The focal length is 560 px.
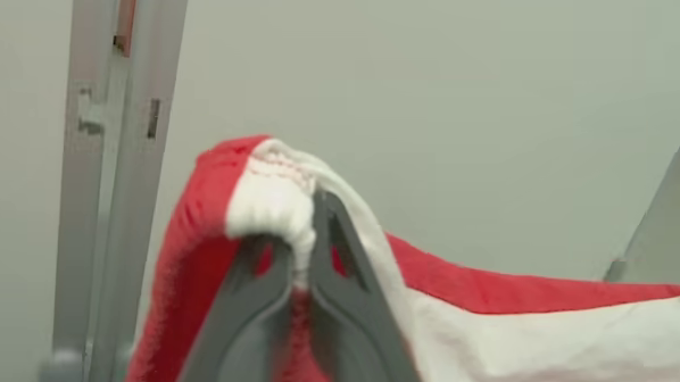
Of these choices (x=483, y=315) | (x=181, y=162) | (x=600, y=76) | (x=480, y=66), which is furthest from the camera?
(x=600, y=76)

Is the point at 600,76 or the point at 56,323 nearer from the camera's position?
the point at 56,323

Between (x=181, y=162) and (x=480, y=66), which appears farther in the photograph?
(x=480, y=66)

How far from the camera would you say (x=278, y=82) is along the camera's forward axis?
500 mm

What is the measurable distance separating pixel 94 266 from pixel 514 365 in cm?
41.4

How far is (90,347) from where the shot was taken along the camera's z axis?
1.735ft

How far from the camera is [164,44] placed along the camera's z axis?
0.427m

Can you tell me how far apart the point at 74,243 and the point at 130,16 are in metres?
0.203

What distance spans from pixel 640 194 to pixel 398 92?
2.163 feet

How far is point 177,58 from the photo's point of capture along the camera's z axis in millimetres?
438

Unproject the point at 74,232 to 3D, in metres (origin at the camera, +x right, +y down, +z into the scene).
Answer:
(-0.229, 0.036, 0.462)

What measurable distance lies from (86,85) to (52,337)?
0.244 metres

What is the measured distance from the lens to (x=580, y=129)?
2.699 feet

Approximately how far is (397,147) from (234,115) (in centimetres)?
20.7

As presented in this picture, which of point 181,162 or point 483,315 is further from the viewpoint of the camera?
point 181,162

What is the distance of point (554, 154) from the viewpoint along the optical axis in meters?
0.812

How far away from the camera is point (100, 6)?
39.3 cm

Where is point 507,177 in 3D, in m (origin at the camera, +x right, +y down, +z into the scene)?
(0.223, -0.018, 0.774)

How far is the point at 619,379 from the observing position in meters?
0.187

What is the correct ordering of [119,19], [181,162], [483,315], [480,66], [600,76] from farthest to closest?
[600,76] → [480,66] → [181,162] → [119,19] → [483,315]

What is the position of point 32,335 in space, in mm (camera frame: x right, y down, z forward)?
(-281, 133, 483)

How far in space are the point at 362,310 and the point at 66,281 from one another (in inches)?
18.71

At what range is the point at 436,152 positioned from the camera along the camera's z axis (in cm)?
66.6
